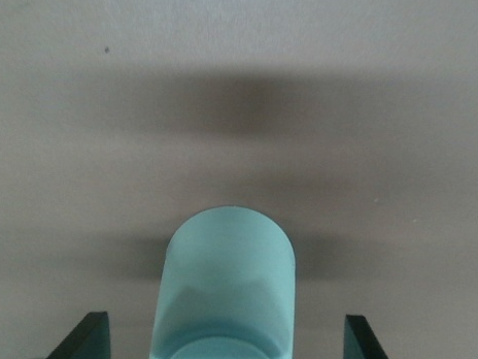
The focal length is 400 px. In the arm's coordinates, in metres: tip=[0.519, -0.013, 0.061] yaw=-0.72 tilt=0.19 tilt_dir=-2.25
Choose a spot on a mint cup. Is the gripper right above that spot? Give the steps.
Mint cup: pixel (220, 353)
Where the gripper would land: (230, 324)
Error right in the picture ≈ -0.003 m
Error up in the picture ≈ 0.004 m
Picture right, in the arm's axes = (cos(yaw), sin(yaw)) = (cos(-0.72), sin(-0.72)) = (0.752, -0.659)
Picture up, in the arm's axes = (-sin(yaw), cos(yaw)) = (0.659, 0.752)
Move = error right × picture right + error up × picture up = -0.003 × (0.752, -0.659) + 0.004 × (0.659, 0.752) = (0.000, 0.005) m
Target = tip + move = (0.519, -0.013) + (0.000, 0.005) = (0.519, -0.008) m
Distance to move = √(0.000² + 0.005²) = 0.005 m
Lined up (within 0.02 m)? 0.005 < 0.02, so yes
